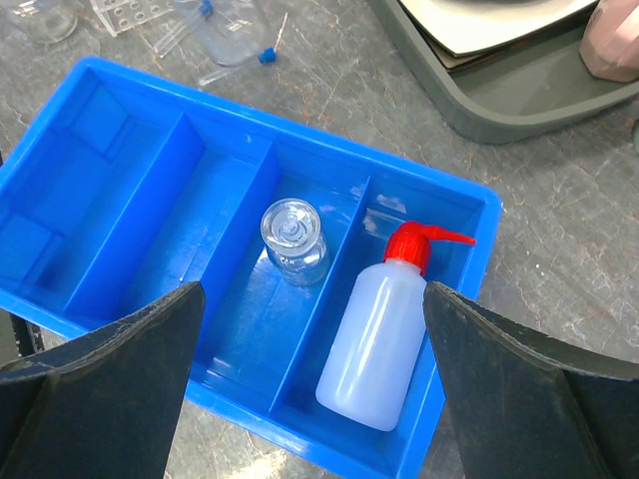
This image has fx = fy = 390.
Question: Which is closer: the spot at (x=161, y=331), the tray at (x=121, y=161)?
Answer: The spot at (x=161, y=331).

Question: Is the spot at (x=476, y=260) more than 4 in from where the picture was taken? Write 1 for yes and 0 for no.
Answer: 1

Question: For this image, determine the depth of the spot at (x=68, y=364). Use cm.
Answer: About 7.6 cm.

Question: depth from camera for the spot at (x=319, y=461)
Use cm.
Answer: About 21.7 cm.

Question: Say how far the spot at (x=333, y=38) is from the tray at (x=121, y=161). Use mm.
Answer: About 252 mm.

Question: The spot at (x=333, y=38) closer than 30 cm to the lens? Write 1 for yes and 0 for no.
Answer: 0

